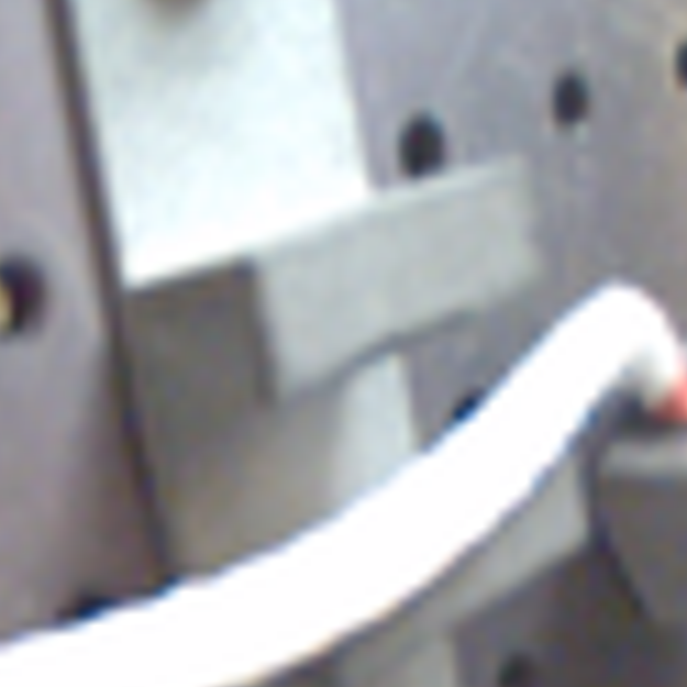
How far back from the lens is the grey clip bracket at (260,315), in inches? 3.4 inches
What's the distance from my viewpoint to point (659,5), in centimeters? 15.4 centimeters
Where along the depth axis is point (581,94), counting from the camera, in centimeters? 14.8 centimeters
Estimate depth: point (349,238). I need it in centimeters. 9.1 centimeters
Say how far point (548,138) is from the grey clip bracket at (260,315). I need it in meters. 0.065 meters
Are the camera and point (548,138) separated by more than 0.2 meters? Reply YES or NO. NO
